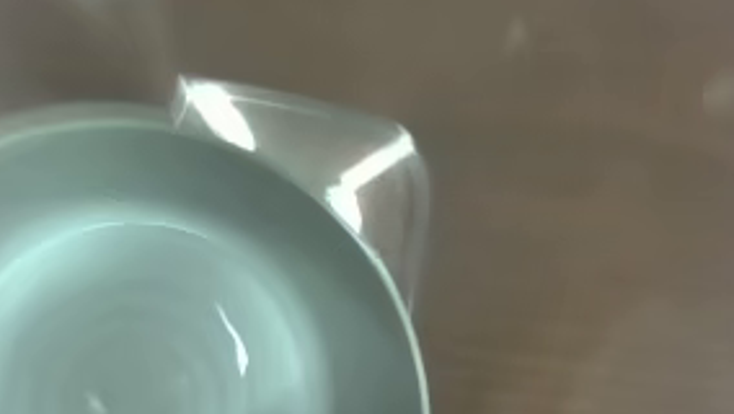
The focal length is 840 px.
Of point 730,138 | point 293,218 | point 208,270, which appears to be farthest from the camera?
point 730,138

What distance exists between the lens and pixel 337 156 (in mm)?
230

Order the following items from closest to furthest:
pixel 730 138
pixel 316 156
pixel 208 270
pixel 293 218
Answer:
1. pixel 293 218
2. pixel 208 270
3. pixel 316 156
4. pixel 730 138

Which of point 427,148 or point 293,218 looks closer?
point 293,218

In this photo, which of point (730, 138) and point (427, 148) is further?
point (730, 138)

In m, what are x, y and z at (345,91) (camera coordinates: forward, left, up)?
(0.233, 0.007, 0.032)

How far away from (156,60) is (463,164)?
8.9 cm

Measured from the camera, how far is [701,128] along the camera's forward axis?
0.842ft

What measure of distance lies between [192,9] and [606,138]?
4.84 inches

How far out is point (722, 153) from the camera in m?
0.257

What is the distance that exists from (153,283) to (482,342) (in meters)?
0.090

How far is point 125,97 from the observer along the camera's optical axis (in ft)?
0.715

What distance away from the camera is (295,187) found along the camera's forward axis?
16.4 cm

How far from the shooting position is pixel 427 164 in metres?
0.236

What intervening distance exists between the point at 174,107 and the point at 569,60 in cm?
11.4

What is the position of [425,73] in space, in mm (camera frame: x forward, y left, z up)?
(239, -16, 37)

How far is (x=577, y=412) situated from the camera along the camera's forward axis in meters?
0.237

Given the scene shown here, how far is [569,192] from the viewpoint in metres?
0.244

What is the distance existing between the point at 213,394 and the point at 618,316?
11.5cm

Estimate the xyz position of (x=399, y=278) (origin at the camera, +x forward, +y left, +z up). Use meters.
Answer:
(0.230, -0.008, -0.019)

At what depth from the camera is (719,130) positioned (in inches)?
10.15

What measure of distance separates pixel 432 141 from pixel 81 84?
97 millimetres

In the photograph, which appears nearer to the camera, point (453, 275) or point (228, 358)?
point (228, 358)
